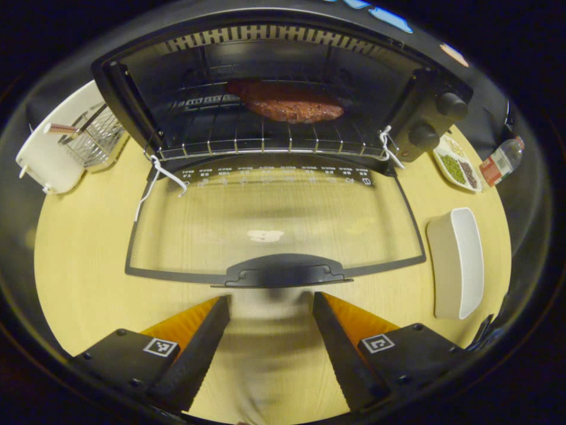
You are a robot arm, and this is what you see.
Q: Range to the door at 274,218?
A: 18.0 cm
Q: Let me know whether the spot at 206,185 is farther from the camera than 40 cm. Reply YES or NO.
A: NO
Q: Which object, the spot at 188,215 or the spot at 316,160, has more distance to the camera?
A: the spot at 316,160
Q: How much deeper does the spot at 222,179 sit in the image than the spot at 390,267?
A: 3.1 cm
